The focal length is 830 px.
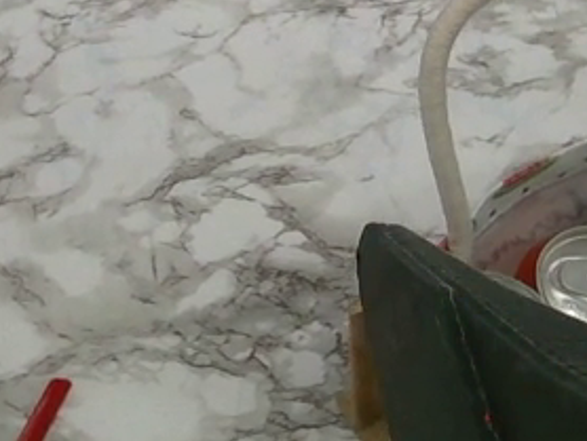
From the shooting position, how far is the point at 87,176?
0.55 metres

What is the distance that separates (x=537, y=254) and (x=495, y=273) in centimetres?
2.6

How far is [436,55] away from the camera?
0.970 feet

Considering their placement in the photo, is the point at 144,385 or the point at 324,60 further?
the point at 324,60

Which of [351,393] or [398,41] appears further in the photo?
[398,41]

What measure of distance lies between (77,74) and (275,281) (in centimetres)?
21.8

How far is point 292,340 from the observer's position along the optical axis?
0.49 metres

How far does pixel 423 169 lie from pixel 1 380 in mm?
290

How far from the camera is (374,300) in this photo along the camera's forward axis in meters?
0.15

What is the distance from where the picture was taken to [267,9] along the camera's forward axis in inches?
23.83

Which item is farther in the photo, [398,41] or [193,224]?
[398,41]

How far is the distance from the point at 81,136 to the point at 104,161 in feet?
0.09

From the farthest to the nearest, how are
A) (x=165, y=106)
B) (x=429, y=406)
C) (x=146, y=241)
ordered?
(x=165, y=106) → (x=146, y=241) → (x=429, y=406)

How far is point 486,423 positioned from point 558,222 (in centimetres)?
31.3

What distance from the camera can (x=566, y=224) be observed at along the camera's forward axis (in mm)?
403

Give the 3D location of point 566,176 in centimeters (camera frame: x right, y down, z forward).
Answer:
(11.9, -2.1, 38.9)

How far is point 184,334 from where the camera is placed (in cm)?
49.3

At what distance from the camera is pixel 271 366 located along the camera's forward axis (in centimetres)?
48.4

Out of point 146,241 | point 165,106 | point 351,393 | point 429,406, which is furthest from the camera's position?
point 165,106

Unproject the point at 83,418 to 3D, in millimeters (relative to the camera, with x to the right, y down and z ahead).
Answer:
(-120, 113, 471)

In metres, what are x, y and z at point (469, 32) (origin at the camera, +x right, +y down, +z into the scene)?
(0.120, -0.131, 0.588)

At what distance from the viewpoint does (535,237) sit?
0.40 m

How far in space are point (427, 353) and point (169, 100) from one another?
473 millimetres
